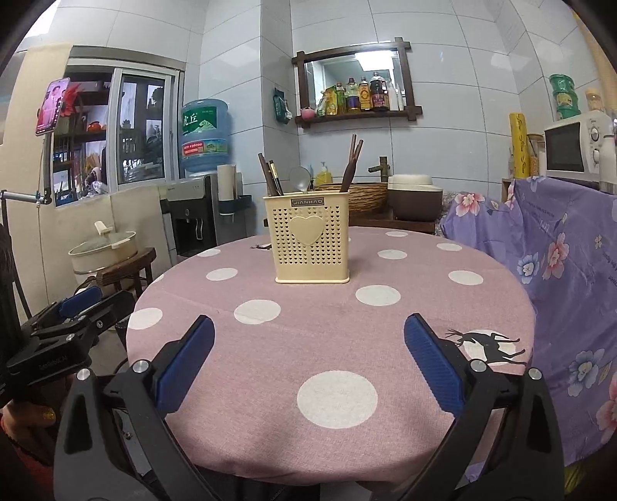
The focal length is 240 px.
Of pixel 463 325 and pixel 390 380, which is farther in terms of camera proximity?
pixel 463 325

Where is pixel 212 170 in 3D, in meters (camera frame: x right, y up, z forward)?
(-0.491, 0.398, 1.095)

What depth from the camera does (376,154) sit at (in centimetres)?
128.5

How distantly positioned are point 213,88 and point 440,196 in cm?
138.2

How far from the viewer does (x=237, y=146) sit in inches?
46.26

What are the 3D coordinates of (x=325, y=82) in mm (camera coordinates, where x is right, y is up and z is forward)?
(106, 1079, 1265)

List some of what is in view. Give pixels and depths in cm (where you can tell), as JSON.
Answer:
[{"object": "cream perforated utensil holder", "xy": [311, 241], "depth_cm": 39.4}, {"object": "grey spoon", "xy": [300, 179]}, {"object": "woven basin", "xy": [366, 197], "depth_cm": 100.0}, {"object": "purple floral cloth", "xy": [559, 262]}, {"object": "round pink polka-dot table", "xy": [386, 328], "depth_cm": 27.4}]

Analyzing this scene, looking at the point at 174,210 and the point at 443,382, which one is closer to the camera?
the point at 443,382

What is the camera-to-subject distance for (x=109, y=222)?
2.662ft

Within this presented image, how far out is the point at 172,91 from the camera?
1015 mm

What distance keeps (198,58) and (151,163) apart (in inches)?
32.00

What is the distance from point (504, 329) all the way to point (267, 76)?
1429mm

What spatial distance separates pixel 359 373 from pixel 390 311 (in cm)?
12.4

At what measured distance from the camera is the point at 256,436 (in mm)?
140

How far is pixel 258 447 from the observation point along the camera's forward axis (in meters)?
0.130

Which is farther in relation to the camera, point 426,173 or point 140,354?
point 426,173

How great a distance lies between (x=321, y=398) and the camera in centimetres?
17.9

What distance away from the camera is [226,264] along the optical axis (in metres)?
0.542
